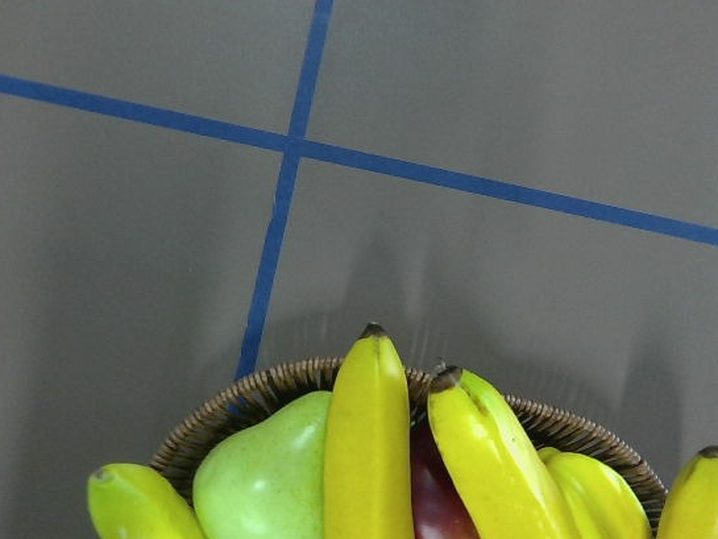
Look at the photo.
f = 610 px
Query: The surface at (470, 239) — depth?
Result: The surface at (470, 239) sits about 37.1 cm away.
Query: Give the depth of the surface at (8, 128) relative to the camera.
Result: 34.4 cm or so.
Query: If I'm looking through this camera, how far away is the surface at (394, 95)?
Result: Approximately 36.7 cm.
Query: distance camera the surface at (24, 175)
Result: Roughly 34.4 cm.
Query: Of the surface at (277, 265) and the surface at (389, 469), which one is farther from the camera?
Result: I'd go with the surface at (277, 265).
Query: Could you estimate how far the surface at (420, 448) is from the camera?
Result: 30.0 cm, roughly.
